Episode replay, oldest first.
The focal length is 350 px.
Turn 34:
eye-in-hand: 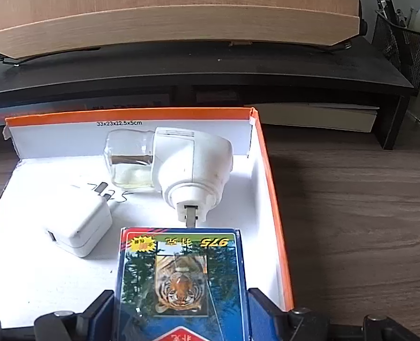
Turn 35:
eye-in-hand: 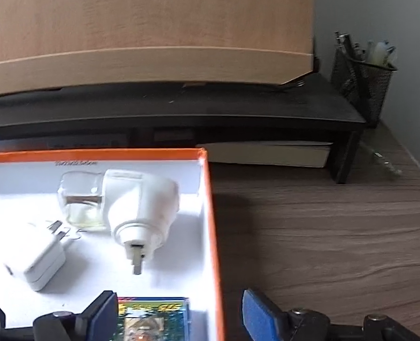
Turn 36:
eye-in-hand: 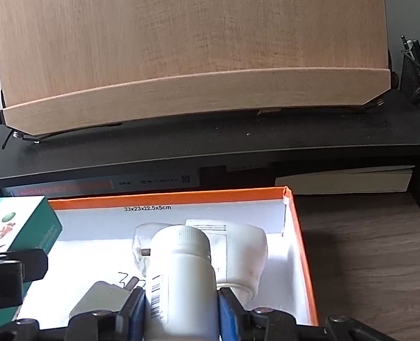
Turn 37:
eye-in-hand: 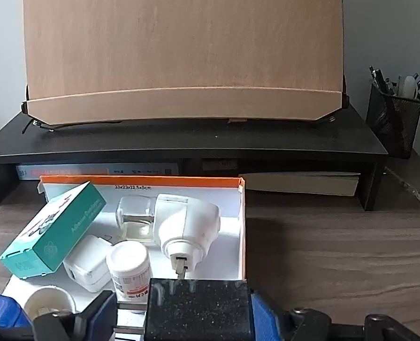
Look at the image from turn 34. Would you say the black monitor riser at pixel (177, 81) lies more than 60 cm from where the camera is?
No.
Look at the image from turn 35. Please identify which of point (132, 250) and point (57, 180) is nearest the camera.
Point (132, 250).
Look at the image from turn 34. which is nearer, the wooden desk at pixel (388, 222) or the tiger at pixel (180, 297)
The tiger.
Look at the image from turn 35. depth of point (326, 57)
49.7 cm.
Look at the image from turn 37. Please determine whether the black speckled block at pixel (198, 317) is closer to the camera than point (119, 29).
Yes.
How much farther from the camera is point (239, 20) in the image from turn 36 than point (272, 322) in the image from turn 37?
19.3 cm.
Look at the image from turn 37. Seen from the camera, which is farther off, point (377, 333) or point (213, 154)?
Point (213, 154).
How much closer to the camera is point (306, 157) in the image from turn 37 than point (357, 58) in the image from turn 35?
7.4 cm.
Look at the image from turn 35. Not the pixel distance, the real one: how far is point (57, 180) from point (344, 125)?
27.6 cm.
